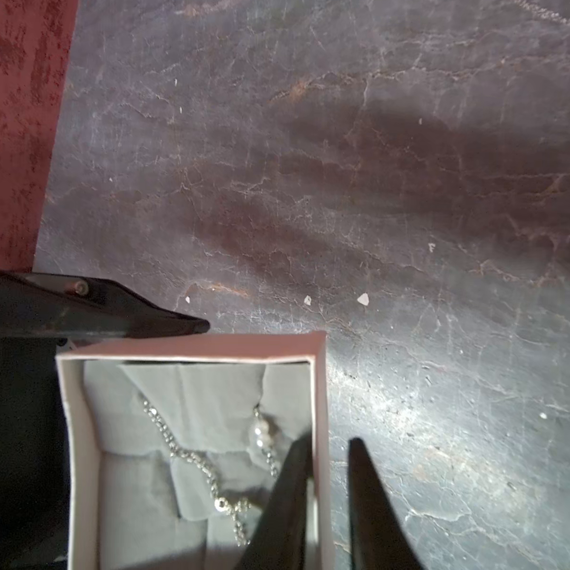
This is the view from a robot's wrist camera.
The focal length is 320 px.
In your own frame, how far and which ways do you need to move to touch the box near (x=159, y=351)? left 4.9 centimetres, up 2.8 centimetres, forward 1.3 centimetres
